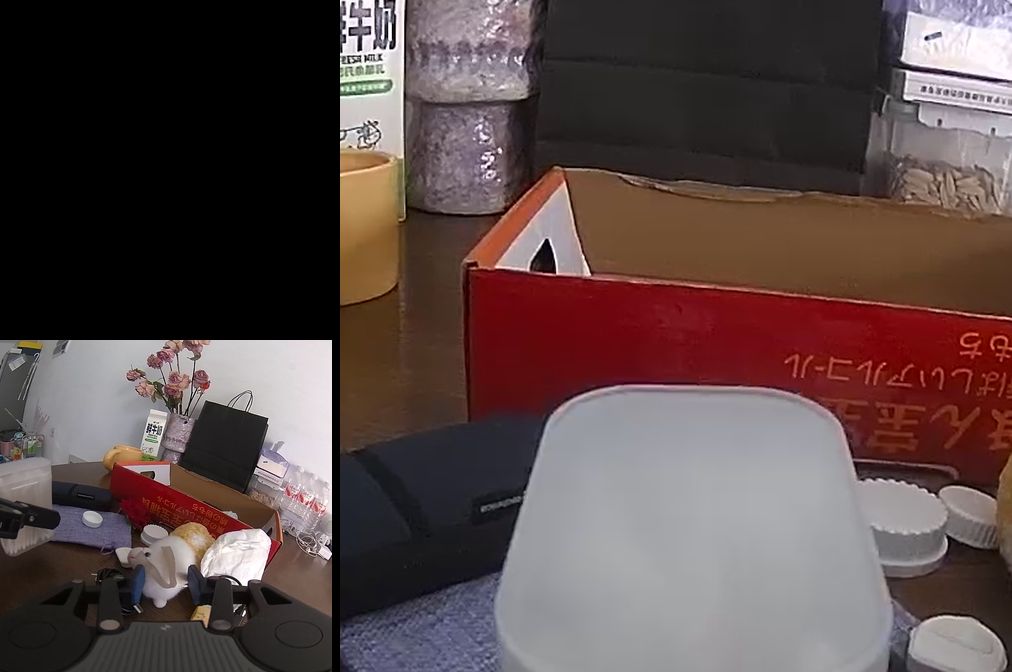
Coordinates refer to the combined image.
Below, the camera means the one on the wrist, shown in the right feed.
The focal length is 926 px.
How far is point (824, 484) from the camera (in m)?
0.11
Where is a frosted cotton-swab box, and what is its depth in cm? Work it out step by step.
Position in the image: (690, 594)
Endpoints: (499, 648), (889, 648)
Size in the image = 889 - 499 = 390 px
Actual size: about 4.0 cm
Distance from the camera = focal length * actual size / size in the image = 926 * 4.0 / 390 = 9.5 cm
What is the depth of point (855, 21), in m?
0.63
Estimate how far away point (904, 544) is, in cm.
28.8
